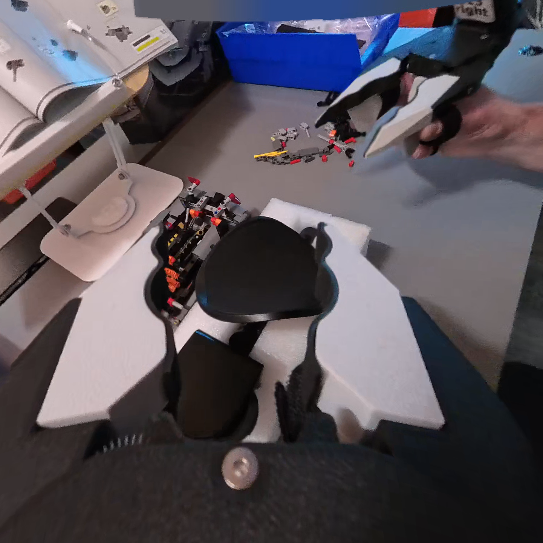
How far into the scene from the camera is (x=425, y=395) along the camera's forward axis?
6.9cm

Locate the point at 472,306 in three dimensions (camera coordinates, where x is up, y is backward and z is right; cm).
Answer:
(-3.4, -34.0, 20.4)

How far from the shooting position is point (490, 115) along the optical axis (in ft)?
1.056

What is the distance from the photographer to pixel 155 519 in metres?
0.044

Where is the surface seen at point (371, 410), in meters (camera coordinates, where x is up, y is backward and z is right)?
(-0.028, -0.065, 0.019)

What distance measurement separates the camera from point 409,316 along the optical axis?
0.088 meters

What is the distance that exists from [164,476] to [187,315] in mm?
255

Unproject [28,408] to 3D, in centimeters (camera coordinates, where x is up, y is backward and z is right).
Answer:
(-2.8, -5.8, -4.9)

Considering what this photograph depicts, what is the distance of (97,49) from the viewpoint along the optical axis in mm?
355

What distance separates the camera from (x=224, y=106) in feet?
2.002

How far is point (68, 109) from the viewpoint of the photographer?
0.328 m

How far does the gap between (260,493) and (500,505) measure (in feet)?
0.126

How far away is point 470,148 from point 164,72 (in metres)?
0.505

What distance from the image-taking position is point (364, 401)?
0.218 feet

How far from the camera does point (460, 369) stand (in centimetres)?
7.5
